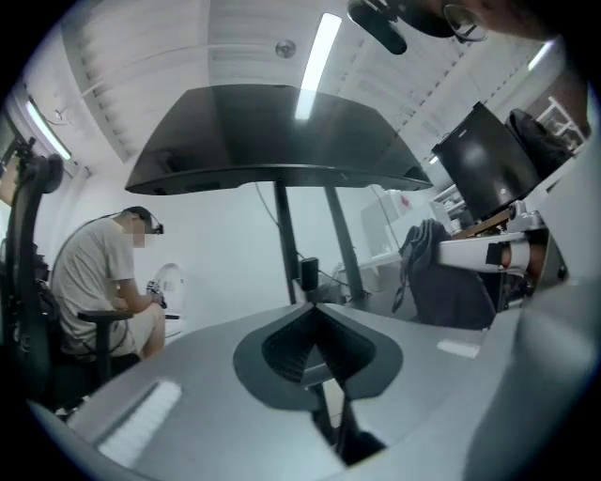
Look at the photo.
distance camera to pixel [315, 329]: 97 mm
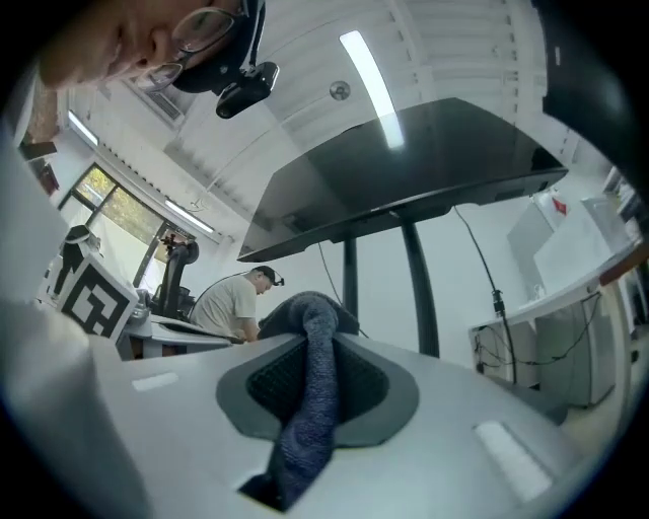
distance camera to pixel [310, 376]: 81 mm
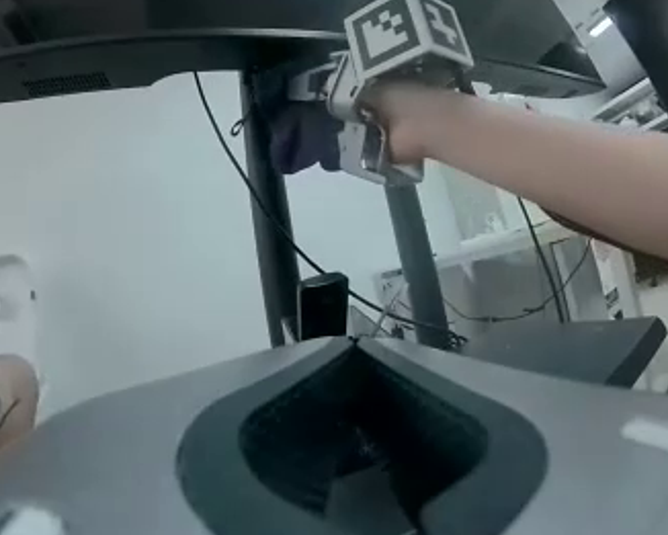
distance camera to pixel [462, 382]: 83 mm
